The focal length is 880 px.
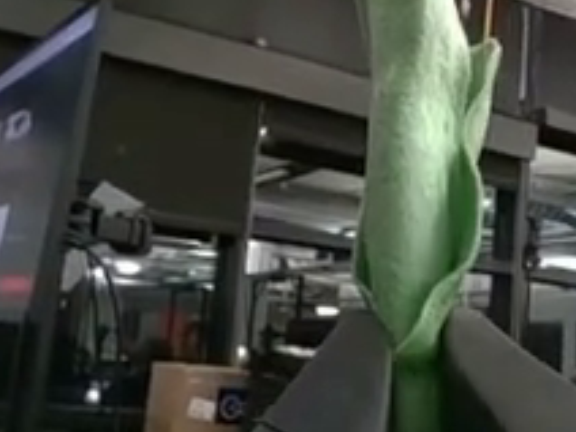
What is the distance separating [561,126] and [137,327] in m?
2.469

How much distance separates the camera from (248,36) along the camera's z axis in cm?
372.0

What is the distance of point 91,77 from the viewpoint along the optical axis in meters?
0.836

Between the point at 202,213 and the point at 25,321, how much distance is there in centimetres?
281.4

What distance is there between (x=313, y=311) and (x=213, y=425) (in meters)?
1.690

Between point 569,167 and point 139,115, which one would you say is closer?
point 139,115

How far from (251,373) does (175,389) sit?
0.192m

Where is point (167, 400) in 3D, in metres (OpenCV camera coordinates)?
(-0.298, 0.461, 2.234)

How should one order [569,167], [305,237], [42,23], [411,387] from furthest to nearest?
[569,167], [305,237], [42,23], [411,387]

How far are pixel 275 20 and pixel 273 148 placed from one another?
0.546 m

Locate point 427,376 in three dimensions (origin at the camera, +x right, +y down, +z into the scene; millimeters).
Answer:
(15, 17, 96)

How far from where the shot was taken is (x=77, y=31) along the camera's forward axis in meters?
0.887

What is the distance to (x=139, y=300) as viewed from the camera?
3572 millimetres

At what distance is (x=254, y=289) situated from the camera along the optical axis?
146.27 inches

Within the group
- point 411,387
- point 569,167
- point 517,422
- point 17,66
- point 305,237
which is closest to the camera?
point 517,422

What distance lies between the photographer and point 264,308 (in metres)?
3.741

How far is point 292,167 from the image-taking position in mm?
3837

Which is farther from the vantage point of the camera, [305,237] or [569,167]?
[569,167]

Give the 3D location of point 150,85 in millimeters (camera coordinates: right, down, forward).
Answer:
(-541, -520, 3543)

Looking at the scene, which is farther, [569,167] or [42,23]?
[569,167]

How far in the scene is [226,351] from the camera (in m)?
3.603

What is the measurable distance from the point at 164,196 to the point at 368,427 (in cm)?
352.0

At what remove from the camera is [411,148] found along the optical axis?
105mm
